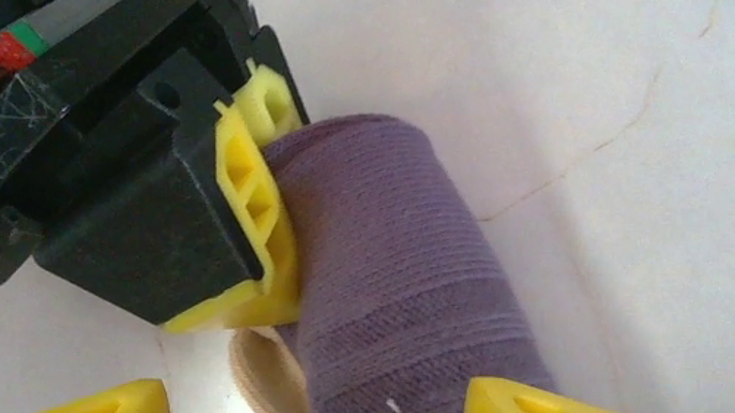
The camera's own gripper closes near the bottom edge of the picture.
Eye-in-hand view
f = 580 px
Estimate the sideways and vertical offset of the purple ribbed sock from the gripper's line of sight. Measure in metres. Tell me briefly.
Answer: I'd say 0.014 m to the right and 0.016 m up.
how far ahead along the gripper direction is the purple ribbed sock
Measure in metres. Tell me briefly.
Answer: Something like 0.052 m.
